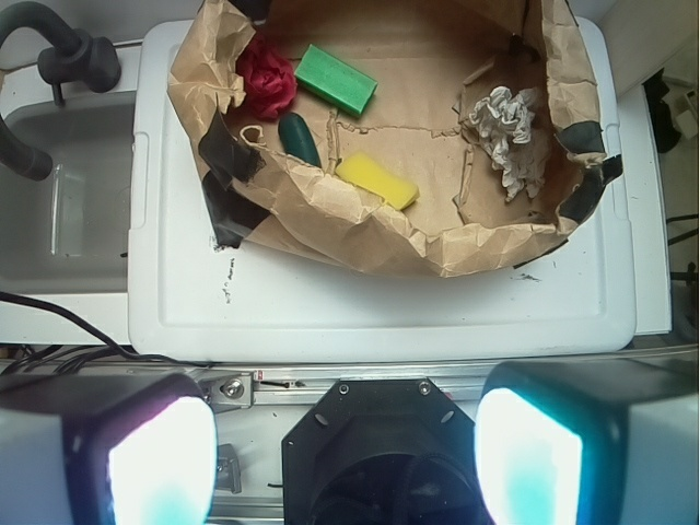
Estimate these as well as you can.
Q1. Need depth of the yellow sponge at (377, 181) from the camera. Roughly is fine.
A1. The estimated depth of the yellow sponge at (377, 181) from the camera is 10 inches.

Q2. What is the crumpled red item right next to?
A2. It is right next to a bright green block.

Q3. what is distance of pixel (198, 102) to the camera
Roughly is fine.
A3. Pixel (198, 102) lies at roughly 8 inches from the camera.

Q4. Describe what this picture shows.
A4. A torn brown paper bag patched with black tape holds a crumpled red item, a green block, a dark green rounded object, a yellow block and some crumpled white paper, with a grey sink to the left and parts of a gripper at the bottom.

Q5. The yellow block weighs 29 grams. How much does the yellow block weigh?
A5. The yellow block weighs 29 grams.

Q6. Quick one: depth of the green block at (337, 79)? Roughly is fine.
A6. The distance between the lens and the green block at (337, 79) is 11 inches.

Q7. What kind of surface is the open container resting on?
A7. It is resting on a white plastic surface with rounded corners.

